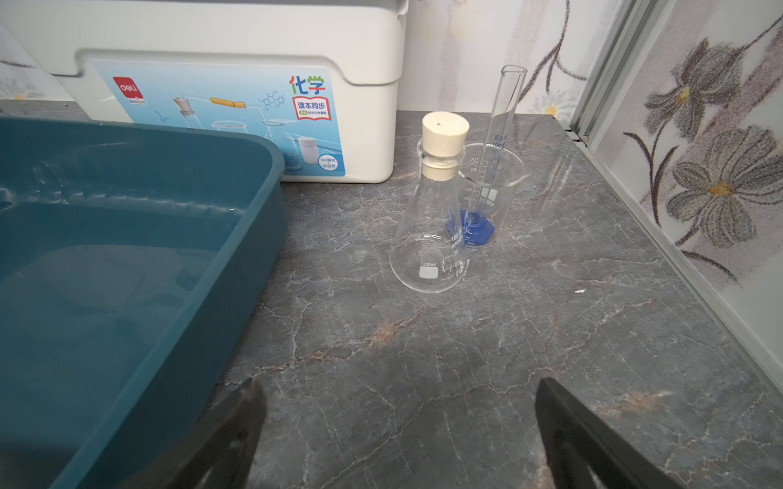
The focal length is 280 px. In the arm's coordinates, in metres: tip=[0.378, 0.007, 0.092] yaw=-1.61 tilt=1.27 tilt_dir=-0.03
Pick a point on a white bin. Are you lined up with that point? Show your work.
White bin: at (273, 70)
Going straight down, the gripper lands at: (398, 450)
Offset right in the image: about -0.093 m
Offset up in the image: about 0.191 m
Image right, in the arm's axes = (cos(yaw), sin(yaw)) = (cos(-1.61), sin(-1.61)) = (-0.039, -0.999)
Image up, in the arm's axes = (-sin(yaw), cos(yaw)) = (0.999, -0.039)
Move = offset right * image right + offset up * image up = -0.093 * (-0.039, -0.999) + 0.191 * (0.999, -0.039) = (0.194, 0.085) m
New position = tip + move = (0.378, 0.007) + (0.194, 0.085) = (0.572, 0.092) m
Distance to move = sqrt(0.194^2 + 0.085^2) = 0.212 m
Lined up (within 0.02 m)? 0.212 >= 0.02, so no
